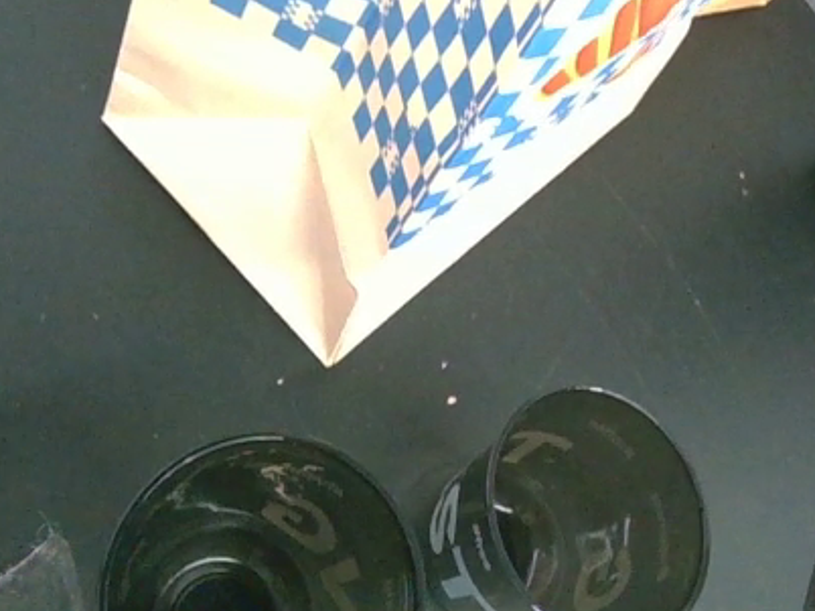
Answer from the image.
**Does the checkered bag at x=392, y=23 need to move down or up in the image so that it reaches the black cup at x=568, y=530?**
Down.

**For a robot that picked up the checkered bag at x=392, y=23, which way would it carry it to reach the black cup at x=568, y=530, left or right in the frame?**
Right.

